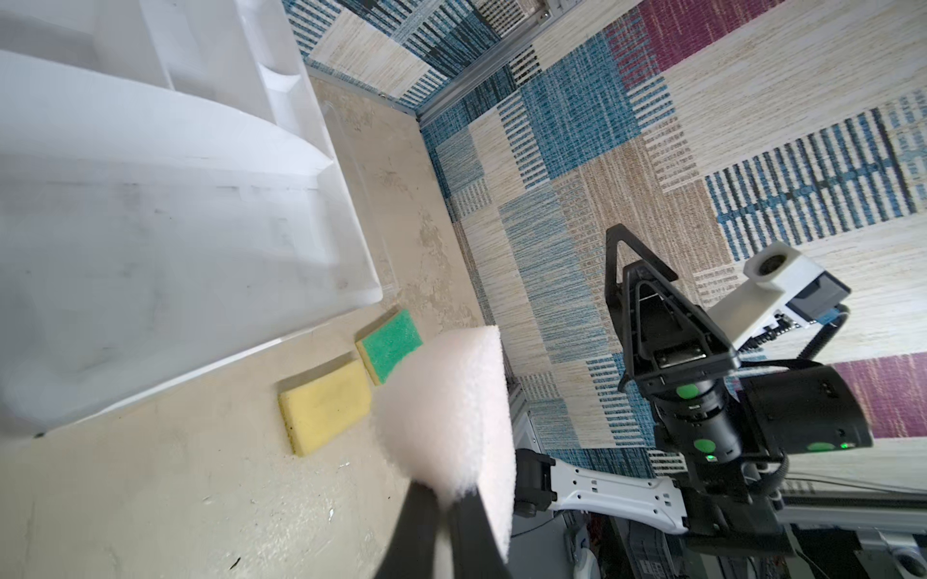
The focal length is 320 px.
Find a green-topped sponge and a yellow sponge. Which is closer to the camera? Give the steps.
Green-topped sponge: at (394, 340), depth ≈ 51.7 cm
Yellow sponge: at (330, 403), depth ≈ 40.0 cm
Compare the depths: 40.0 < 51.7
Closer: yellow sponge
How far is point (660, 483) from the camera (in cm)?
49.4
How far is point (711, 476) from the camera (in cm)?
30.1
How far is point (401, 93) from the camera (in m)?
0.771
